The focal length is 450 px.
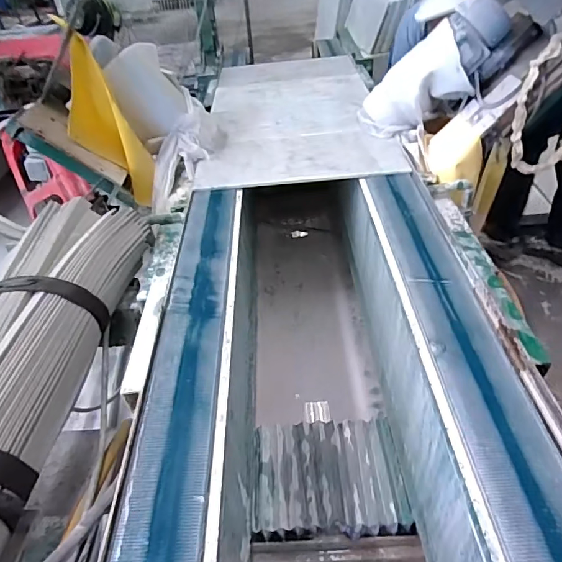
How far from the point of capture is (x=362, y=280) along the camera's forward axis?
1.247 meters

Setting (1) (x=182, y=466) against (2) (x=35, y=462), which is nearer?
(1) (x=182, y=466)

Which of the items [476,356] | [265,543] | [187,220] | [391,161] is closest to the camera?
[476,356]

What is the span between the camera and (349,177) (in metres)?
1.206

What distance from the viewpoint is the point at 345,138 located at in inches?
53.92

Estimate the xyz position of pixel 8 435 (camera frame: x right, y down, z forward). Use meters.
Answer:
(-0.472, 0.267, 0.750)

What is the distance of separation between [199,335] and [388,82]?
3.339 feet

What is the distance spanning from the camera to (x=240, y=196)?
1.200 m

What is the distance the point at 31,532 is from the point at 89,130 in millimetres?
974

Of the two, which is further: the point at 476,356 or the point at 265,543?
the point at 265,543

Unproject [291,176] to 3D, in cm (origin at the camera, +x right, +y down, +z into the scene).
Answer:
(2.8, -28.2, 123.6)

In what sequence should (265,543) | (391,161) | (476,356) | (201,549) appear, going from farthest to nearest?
(391,161) > (265,543) > (476,356) > (201,549)

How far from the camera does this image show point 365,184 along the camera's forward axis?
3.891 feet

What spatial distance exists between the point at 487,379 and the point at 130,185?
108.9cm

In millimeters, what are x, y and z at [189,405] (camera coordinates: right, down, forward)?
(-146, 198, 699)

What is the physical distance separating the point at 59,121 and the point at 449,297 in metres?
1.070

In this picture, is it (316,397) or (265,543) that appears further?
(316,397)

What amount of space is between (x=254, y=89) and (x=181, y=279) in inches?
43.61

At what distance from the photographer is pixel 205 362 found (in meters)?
0.763

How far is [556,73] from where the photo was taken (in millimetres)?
1105

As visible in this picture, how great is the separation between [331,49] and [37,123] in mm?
1467

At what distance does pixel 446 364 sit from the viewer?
2.376 ft

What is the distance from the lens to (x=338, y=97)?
163.6 cm
